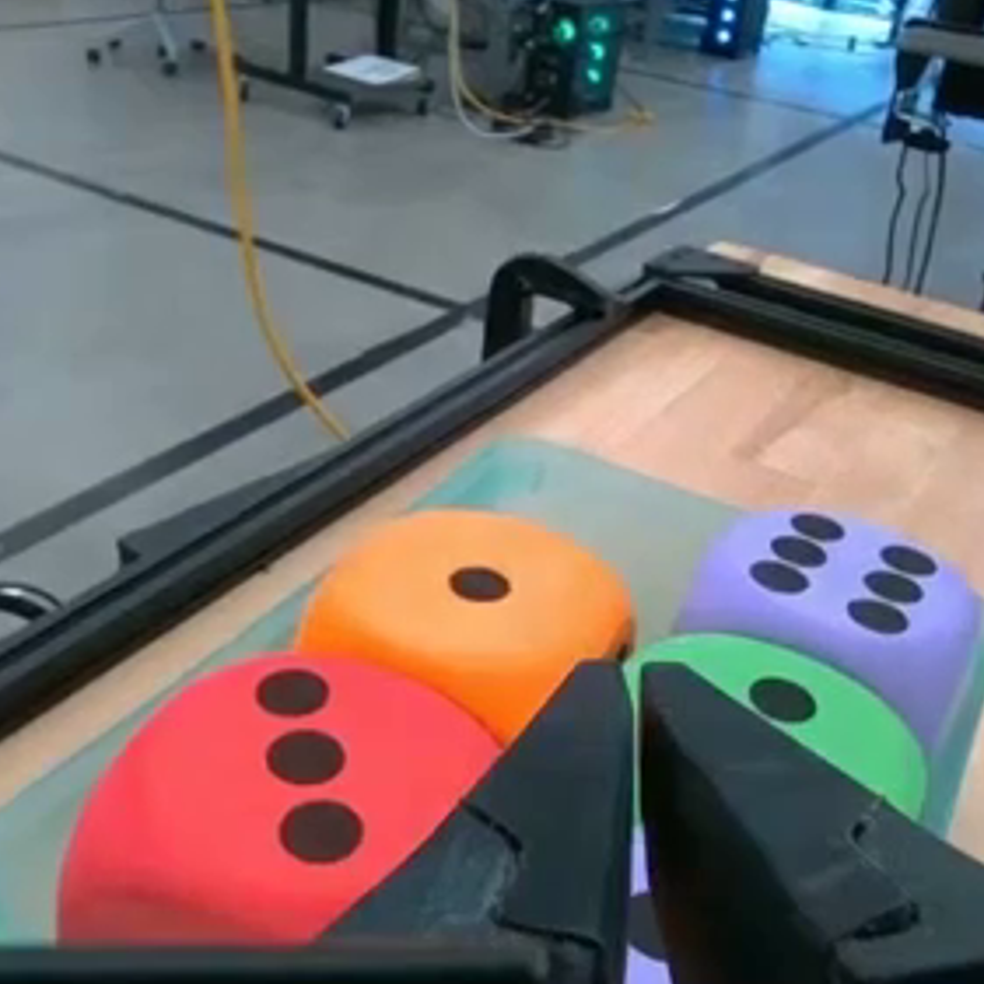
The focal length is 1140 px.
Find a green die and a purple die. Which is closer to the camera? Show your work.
Green die: pixel (817, 705), depth: about 28.5 cm
Purple die: pixel (817, 583), depth: about 32.9 cm
Depths: 28.5 < 32.9
Closer: green die
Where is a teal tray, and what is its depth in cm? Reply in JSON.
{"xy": [625, 513], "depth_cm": 38.8}
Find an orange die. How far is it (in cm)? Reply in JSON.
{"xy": [467, 597], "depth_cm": 30.8}
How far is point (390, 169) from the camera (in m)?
4.08
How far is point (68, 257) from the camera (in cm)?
301.8
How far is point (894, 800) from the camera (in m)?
0.27
